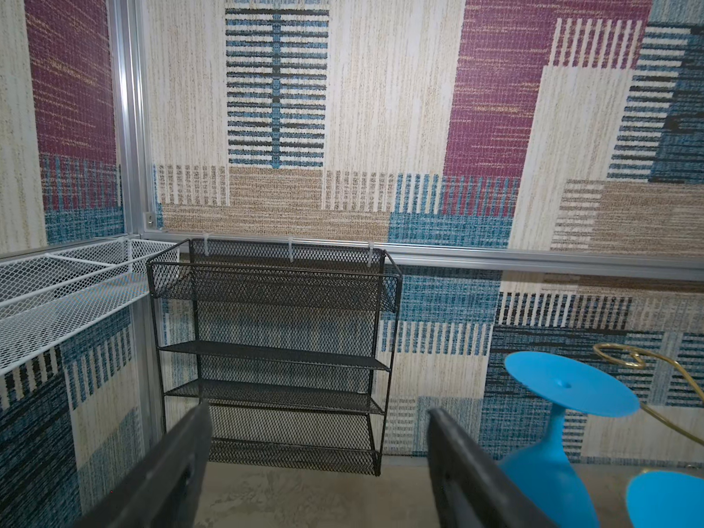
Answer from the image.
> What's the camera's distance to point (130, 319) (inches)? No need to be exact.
19in
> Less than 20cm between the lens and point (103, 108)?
no
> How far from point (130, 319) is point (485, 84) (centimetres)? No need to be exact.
69cm
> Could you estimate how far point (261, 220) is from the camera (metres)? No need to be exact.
0.50m
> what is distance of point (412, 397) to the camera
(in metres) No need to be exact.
0.61m
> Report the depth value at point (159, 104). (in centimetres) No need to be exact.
45cm
